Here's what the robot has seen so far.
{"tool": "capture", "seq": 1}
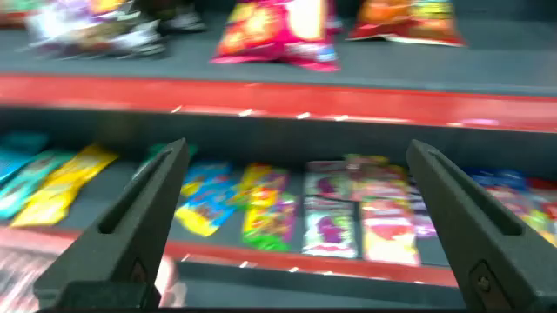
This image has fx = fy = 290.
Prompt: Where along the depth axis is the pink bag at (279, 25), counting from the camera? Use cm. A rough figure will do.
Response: 36

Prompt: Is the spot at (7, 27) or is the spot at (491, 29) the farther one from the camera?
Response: spot at (7, 27)

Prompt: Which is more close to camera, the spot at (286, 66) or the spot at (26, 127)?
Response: spot at (286, 66)

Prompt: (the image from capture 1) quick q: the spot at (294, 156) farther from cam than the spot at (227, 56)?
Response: Yes.

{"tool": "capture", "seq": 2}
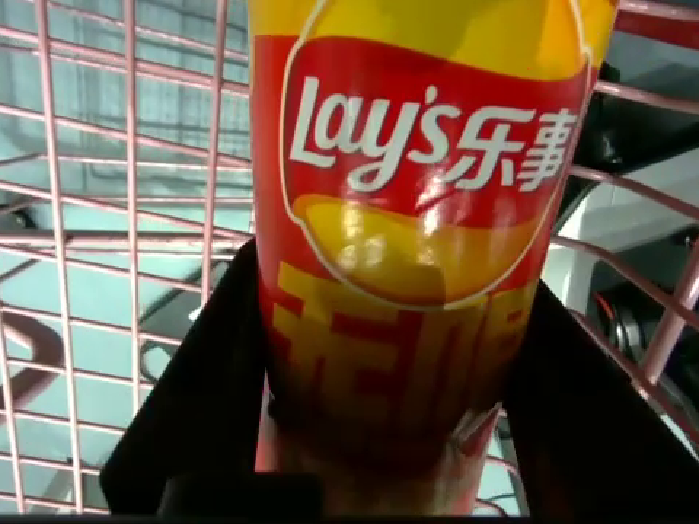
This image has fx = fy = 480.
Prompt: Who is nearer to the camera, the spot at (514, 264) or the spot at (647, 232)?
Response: spot at (514, 264)

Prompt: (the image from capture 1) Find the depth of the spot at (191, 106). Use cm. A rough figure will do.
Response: 37

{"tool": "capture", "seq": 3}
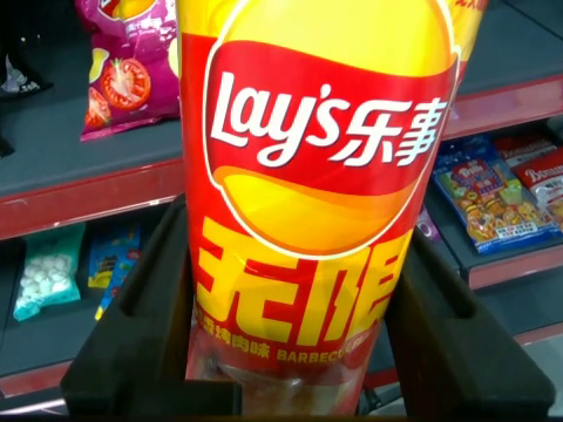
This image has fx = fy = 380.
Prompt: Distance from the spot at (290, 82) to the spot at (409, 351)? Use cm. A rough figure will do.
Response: 7

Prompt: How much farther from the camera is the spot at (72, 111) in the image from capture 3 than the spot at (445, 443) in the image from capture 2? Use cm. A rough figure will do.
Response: 34

